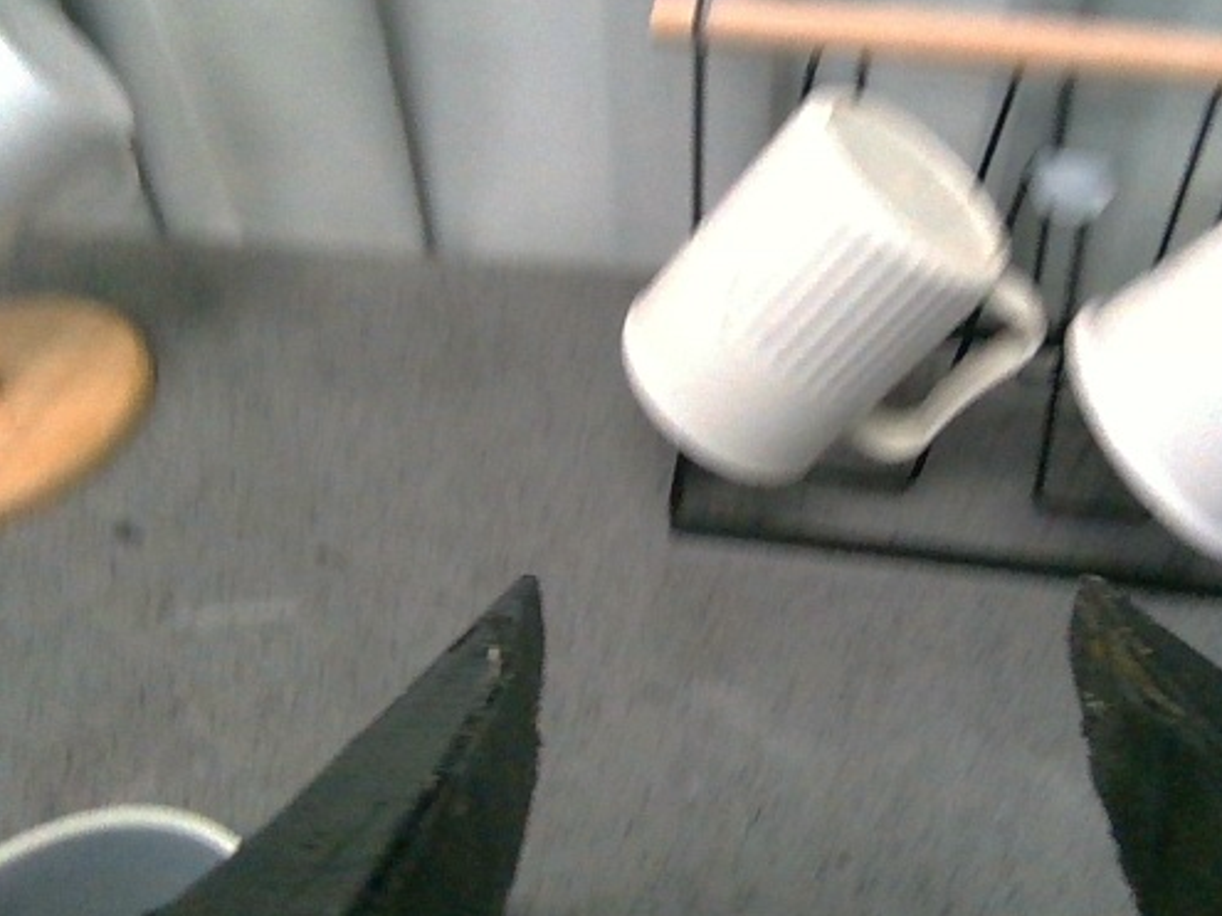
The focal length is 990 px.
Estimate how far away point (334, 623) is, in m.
0.34
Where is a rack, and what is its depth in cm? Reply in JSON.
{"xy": [1013, 490], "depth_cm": 37.9}
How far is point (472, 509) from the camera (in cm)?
37.7
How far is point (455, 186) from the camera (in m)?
0.48
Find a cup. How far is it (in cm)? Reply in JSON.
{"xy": [860, 238], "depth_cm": 25.3}
